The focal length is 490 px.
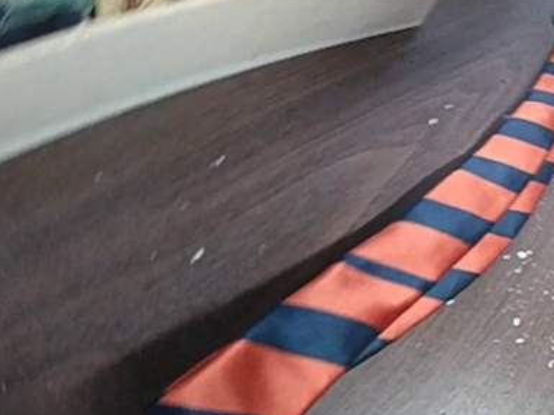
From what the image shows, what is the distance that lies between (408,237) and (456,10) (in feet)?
0.77

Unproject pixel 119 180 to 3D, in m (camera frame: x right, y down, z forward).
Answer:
(-0.068, -0.012, 0.202)

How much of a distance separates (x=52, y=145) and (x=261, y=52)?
0.377 ft

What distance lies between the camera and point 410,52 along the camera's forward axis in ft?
0.98

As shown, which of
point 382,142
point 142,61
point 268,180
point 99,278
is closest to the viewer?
point 99,278

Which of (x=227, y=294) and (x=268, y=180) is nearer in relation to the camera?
(x=227, y=294)

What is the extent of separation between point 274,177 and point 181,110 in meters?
0.06

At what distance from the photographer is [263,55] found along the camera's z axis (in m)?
0.25

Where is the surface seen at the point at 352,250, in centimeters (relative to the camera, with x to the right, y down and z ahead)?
(3.1, 1.7, 19.5)

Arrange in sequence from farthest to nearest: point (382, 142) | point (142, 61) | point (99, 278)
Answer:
1. point (382, 142)
2. point (142, 61)
3. point (99, 278)

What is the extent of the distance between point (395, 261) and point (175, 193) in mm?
98

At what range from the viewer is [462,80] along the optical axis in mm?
299

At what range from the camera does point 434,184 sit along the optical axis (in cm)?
24.7

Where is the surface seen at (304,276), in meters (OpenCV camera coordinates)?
(0.012, 0.029, 0.203)

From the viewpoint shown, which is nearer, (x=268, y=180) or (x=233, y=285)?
(x=233, y=285)

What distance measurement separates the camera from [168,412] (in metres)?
0.14

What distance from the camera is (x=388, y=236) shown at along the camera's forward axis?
204 mm

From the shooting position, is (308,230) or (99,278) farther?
(308,230)

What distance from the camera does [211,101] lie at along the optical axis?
236mm

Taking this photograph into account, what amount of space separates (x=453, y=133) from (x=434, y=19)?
0.369 ft

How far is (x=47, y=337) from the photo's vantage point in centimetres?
16.3

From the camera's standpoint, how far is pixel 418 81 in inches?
11.23

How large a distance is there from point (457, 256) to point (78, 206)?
169 millimetres
